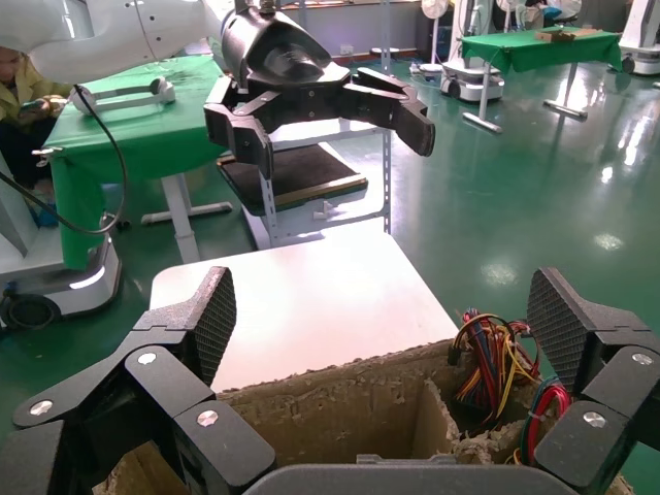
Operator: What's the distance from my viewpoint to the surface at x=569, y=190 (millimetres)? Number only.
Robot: 2633
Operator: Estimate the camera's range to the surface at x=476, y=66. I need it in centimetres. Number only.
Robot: 436.6
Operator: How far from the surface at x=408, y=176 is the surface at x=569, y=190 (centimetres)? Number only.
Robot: 97.5
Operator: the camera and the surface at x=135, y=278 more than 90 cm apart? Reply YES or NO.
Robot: YES
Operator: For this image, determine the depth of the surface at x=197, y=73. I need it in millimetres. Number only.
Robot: 1876
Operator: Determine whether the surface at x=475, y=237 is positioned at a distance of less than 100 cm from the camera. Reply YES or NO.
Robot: NO
